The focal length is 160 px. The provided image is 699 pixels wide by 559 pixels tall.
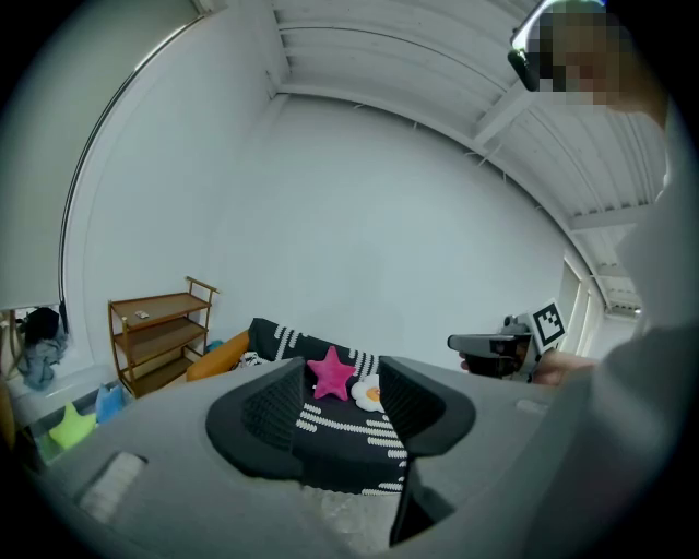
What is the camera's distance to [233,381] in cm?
6.5

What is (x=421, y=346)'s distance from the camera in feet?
4.219

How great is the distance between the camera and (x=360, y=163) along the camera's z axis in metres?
1.257

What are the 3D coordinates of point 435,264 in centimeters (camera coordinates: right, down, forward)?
(72.9, -11.0, 129.4)

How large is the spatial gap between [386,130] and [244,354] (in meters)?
2.305

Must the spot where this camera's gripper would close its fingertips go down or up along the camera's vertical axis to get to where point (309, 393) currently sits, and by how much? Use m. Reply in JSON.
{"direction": "down", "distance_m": 0.725}

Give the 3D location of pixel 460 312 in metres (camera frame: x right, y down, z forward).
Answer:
(1.005, 0.316, 1.304)

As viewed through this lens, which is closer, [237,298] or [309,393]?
[309,393]

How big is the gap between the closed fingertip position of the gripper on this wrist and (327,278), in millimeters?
1165

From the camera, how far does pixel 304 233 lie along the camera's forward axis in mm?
1246

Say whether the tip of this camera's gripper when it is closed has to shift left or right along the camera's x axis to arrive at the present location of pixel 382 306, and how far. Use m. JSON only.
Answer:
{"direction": "right", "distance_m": 0.262}

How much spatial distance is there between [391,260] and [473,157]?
155.2cm

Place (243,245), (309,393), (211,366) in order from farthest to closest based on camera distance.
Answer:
(243,245), (309,393), (211,366)

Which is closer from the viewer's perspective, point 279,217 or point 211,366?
point 211,366

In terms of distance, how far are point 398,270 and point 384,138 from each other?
1.263 m

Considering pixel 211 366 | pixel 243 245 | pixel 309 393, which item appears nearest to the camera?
pixel 211 366

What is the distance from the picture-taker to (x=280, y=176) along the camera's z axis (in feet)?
3.996

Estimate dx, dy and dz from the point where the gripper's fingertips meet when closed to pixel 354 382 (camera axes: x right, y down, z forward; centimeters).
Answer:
(3.7, 76.4, 104.5)

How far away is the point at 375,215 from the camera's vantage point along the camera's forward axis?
1.271m

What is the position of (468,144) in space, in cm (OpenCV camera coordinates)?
(118.4, -132.5, 115.1)

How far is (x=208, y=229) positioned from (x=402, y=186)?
1.748m

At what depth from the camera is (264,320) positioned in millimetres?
1227

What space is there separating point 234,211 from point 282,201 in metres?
0.444

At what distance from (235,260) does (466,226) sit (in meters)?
2.072

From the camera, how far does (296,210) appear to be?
1238mm

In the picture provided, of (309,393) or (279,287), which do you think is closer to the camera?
(309,393)

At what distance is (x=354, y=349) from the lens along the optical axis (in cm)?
124.6
